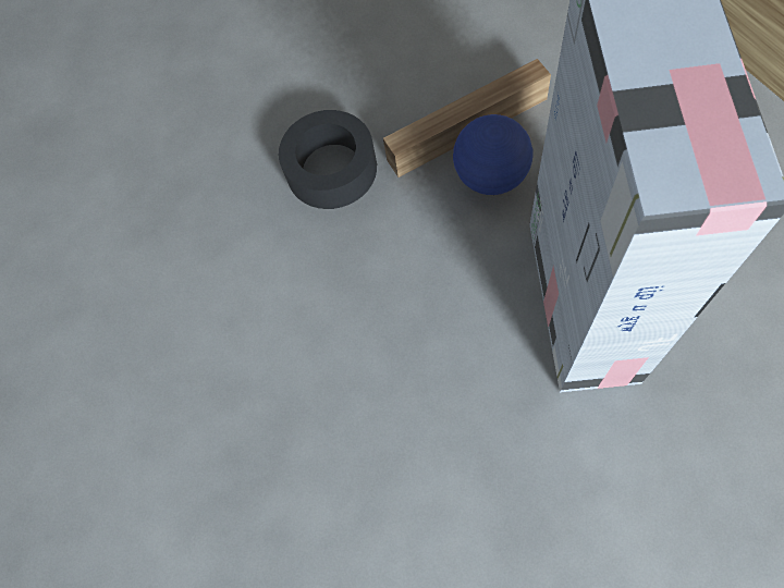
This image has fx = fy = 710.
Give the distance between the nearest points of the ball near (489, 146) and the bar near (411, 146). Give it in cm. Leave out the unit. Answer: 0.6
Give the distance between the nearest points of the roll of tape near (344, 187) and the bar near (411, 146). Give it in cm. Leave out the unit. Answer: 0.6
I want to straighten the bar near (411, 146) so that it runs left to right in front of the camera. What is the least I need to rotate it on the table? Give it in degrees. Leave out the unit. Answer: 29
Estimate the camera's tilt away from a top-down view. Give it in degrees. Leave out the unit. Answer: 24
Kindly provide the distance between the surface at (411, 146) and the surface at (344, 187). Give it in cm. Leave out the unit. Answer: 4.0
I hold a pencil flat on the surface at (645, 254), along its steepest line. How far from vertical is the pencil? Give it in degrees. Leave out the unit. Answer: 0
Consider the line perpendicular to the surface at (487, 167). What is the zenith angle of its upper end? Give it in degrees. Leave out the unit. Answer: 52
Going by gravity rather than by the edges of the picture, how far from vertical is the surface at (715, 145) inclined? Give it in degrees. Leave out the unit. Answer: 90
